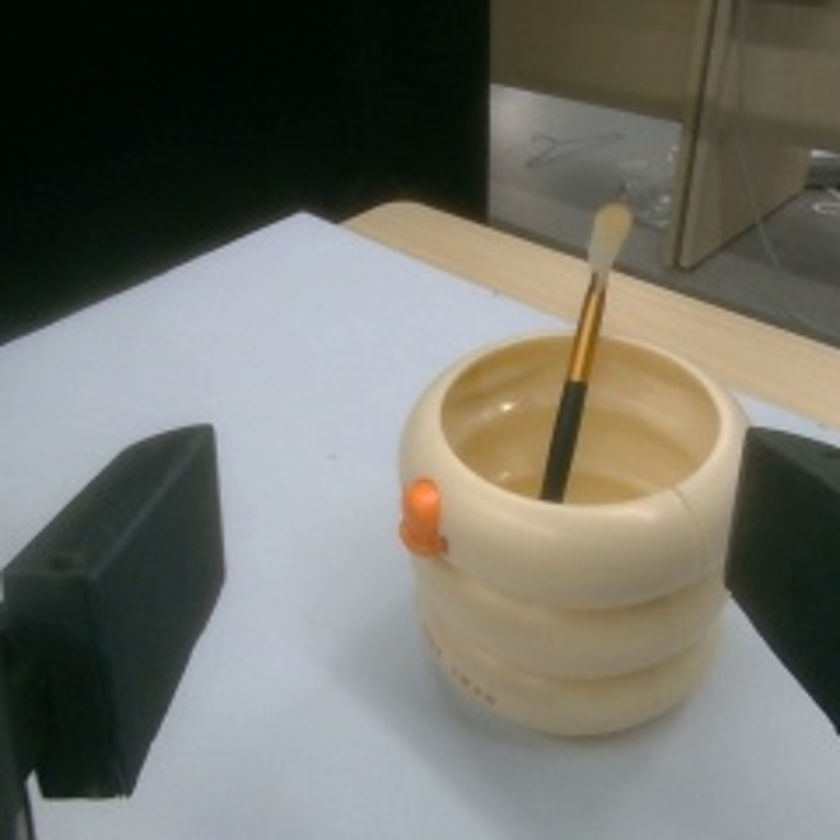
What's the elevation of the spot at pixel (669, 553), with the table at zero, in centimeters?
8.9 centimeters
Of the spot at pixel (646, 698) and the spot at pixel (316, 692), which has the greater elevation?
The spot at pixel (646, 698)
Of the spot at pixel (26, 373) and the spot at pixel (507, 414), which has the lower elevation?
The spot at pixel (26, 373)
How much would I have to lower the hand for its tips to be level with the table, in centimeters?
16.4 centimeters
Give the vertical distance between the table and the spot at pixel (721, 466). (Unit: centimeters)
10.0 centimeters
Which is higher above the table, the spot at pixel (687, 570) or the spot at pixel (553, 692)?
The spot at pixel (687, 570)
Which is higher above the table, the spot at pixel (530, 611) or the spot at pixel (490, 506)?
The spot at pixel (490, 506)
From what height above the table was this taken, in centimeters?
24.0 centimeters
